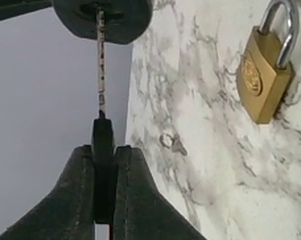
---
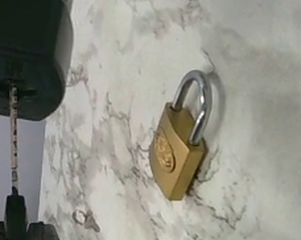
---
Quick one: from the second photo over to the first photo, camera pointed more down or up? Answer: Down.
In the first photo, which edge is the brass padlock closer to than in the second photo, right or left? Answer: Right.
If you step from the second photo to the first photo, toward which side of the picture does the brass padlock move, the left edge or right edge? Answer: Right edge.
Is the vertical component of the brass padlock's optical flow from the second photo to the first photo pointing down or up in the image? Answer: Up.
